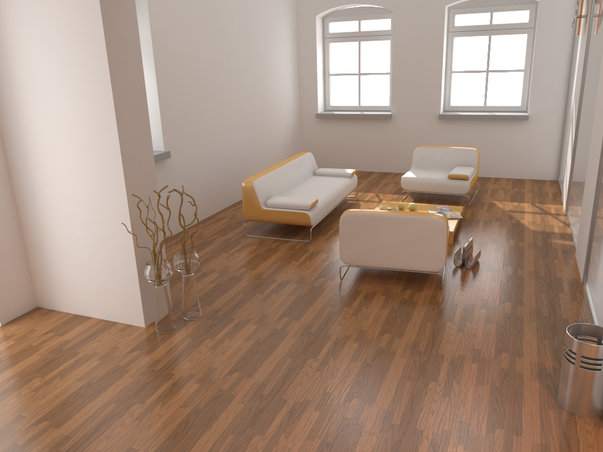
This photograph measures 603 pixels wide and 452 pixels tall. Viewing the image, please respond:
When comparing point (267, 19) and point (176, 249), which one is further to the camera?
point (267, 19)

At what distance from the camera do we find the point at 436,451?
2.66 meters

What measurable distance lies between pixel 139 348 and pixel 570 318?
3.19m

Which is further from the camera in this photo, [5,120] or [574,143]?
[574,143]

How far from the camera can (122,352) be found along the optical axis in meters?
3.68

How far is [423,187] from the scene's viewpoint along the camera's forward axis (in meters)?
7.01

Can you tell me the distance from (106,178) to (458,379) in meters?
2.73

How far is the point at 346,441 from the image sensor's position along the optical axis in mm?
2751

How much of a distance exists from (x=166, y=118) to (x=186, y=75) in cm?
64

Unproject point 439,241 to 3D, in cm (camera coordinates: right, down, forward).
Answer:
(114, 12, 432)

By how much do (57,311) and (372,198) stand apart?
14.6ft

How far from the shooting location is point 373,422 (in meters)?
2.88

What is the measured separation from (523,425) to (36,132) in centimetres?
376

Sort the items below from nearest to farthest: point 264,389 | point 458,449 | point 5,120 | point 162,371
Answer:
1. point 458,449
2. point 264,389
3. point 162,371
4. point 5,120

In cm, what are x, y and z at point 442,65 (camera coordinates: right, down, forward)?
(222, -252, 821)

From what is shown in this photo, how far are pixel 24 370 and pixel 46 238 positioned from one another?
1.09 meters

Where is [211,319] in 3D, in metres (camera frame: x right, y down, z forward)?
(-0.71, 0.73, 4.11)

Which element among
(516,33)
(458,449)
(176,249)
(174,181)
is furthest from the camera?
(516,33)

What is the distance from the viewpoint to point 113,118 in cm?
354

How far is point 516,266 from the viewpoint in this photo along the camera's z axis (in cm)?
490

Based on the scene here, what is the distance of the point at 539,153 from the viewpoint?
8065 millimetres

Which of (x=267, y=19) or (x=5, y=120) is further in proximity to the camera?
(x=267, y=19)

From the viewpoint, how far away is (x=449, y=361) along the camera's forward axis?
135 inches
